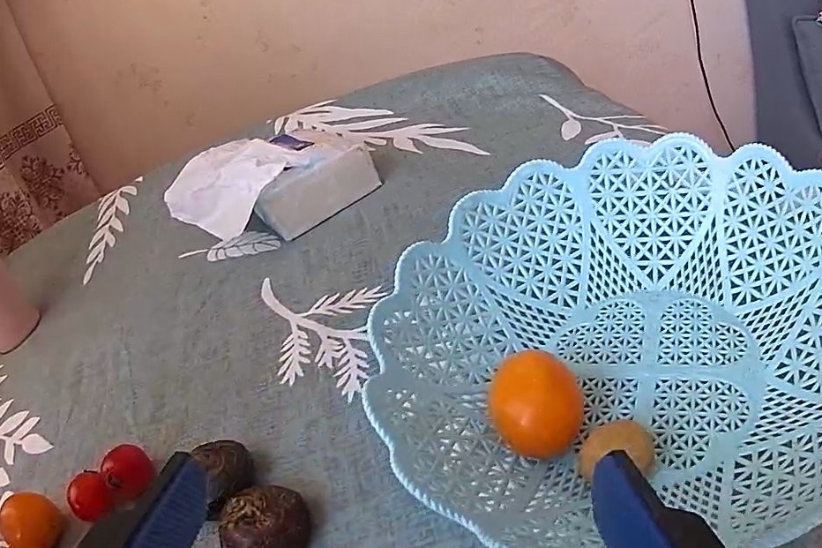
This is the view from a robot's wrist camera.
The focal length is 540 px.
[request] which way does the light blue lattice basket @ <716, 298> need to move to get to the orange fruit @ <534, 394>? left or right?
[reply] left
[request] in the photo, does the light blue lattice basket @ <716, 298> have to go down or up to get to the small tan fruit @ <623, 434>?
[reply] down
[request] In the image, is the orange fruit @ <534, 394> up or down from the light blue lattice basket @ <716, 298>?
[reply] down
[request] left or right: which way must the small tan fruit @ <623, 434> shift to be centred horizontally in the frame?
[reply] left
[request] Hey, quick question: would the orange fruit @ <534, 394> be too wide for the gripper if the fingers open to 2 cm? (yes/no)
[reply] Yes
